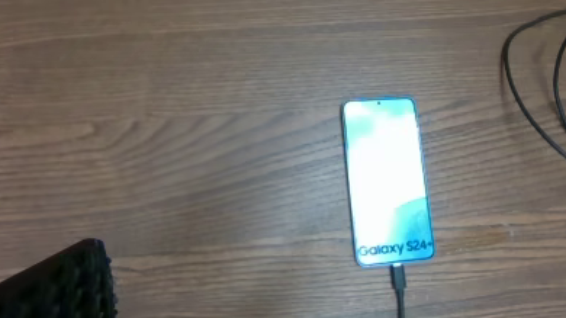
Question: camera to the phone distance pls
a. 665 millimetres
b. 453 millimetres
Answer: b

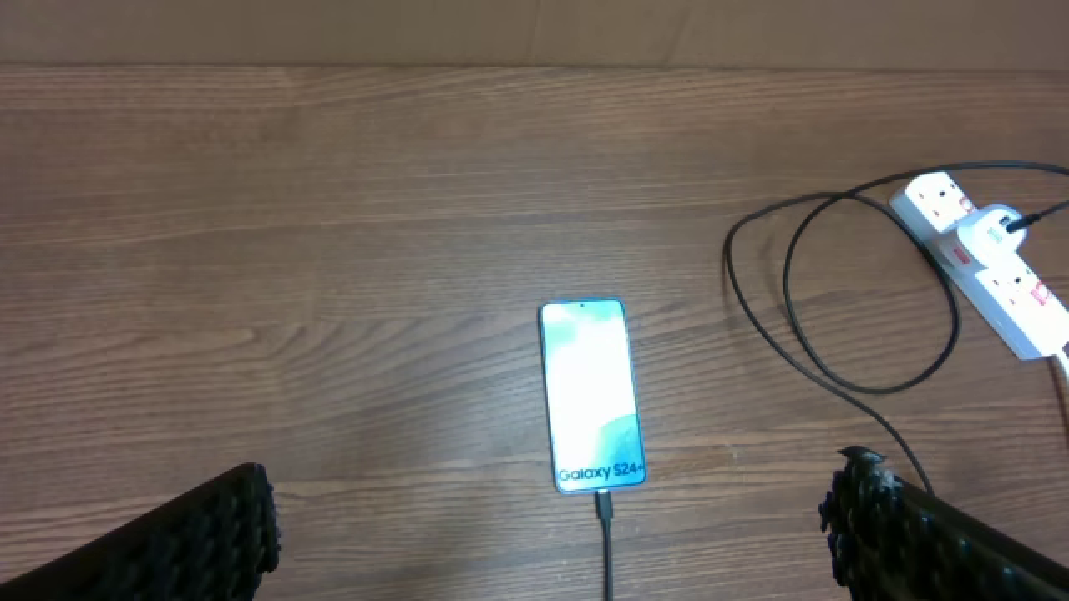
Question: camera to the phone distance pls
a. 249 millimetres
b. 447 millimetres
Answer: b

